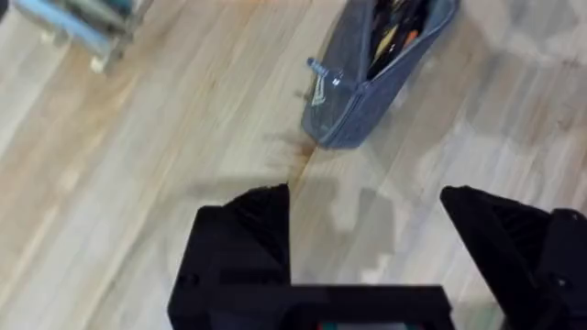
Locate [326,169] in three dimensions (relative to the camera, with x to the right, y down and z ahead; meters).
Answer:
(0.042, 0.001, 0.402)

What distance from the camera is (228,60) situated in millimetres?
410

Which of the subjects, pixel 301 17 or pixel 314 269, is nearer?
pixel 314 269

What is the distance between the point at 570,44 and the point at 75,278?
2.204 ft

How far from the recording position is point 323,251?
1.281 feet

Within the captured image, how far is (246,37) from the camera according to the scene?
1.359ft

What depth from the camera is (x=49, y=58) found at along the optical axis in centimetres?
40.1

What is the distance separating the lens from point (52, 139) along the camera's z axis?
391 millimetres

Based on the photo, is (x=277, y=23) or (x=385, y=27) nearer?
(x=385, y=27)

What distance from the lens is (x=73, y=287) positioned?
14.76 inches

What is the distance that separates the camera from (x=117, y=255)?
0.381 metres

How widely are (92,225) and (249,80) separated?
0.249 meters

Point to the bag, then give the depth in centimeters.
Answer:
(353, 101), 32.0 centimeters

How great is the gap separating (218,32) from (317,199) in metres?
0.239

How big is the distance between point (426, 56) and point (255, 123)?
0.233 meters

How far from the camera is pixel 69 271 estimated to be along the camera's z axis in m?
0.377

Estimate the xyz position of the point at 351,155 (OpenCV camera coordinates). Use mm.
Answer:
(74, -16, 405)

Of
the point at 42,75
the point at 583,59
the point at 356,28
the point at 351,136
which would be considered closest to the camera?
the point at 356,28
